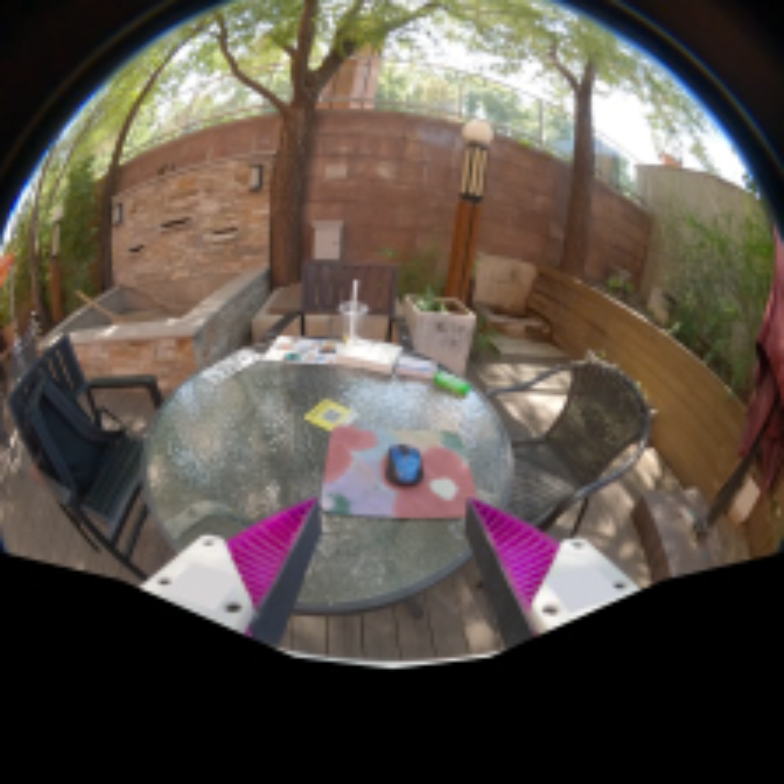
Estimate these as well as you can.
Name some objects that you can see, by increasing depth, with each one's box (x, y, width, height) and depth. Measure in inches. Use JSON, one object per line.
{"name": "blue computer mouse", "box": [385, 444, 39, 42], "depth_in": 19.1}
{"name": "floral mouse pad", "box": [322, 427, 154, 91], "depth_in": 19.2}
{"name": "yellow card", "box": [304, 399, 53, 31], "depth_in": 24.7}
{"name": "green object", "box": [434, 371, 35, 25], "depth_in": 29.9}
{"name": "clear plastic cup", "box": [340, 301, 28, 42], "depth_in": 33.7}
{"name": "black chair", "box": [486, 360, 165, 176], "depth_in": 36.2}
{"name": "black chair", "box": [259, 259, 154, 91], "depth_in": 56.4}
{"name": "lamp post", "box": [444, 119, 50, 185], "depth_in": 66.2}
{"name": "white planter", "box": [402, 294, 74, 80], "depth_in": 81.6}

